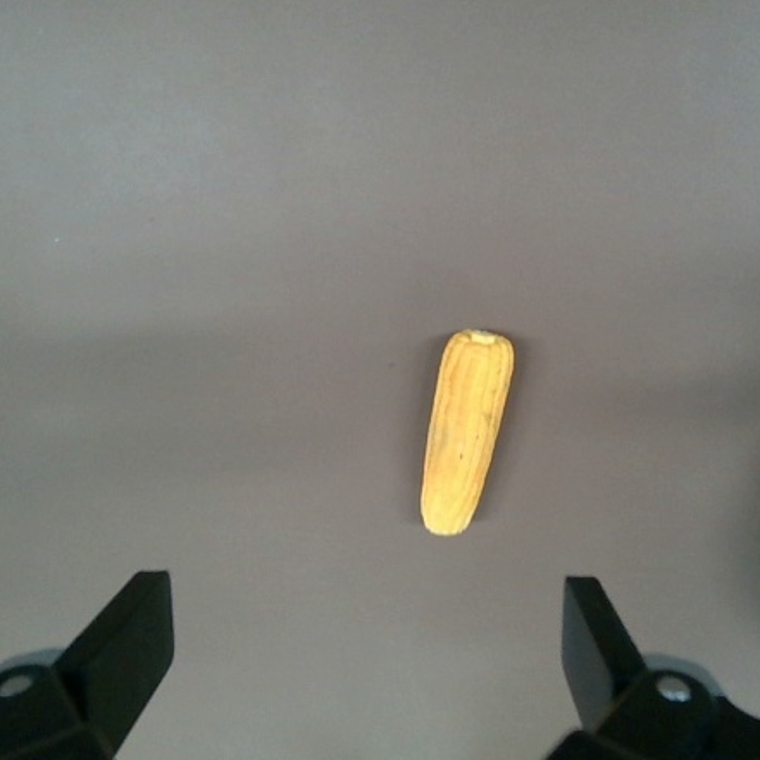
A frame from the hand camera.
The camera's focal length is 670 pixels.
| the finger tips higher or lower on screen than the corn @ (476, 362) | Lower |
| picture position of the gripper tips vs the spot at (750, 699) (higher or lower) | Higher |
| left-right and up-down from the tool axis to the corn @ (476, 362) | Right by 2.1 in, up by 0.7 in |
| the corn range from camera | 17.8 in |
